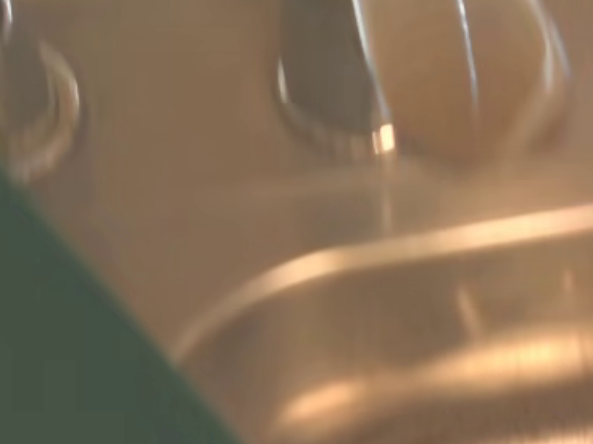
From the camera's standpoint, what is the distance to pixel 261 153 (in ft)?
0.857

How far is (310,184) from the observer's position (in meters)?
0.258

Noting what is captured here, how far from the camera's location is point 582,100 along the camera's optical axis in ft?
0.872

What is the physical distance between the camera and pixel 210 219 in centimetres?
25.3

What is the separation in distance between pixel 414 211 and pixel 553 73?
0.053m

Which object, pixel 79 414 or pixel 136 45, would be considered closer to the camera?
pixel 79 414

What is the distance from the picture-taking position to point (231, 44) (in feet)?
0.905

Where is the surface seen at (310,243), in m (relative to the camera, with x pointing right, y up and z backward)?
(0.004, -0.006, -0.251)

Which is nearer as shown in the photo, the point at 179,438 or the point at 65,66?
the point at 179,438

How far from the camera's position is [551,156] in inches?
10.19

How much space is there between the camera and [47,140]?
25.8cm

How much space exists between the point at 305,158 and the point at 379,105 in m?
0.024

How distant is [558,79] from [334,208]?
70 millimetres

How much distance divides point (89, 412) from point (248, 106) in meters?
0.104

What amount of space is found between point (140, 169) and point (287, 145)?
3.9 cm

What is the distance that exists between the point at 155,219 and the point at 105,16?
0.212ft

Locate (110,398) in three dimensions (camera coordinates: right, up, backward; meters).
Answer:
(-0.038, -0.036, -0.196)

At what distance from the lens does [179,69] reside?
0.894ft

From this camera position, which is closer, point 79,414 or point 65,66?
point 79,414

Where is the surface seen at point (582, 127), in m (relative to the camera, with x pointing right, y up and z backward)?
(0.078, 0.026, -0.262)

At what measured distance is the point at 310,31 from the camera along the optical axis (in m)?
0.255
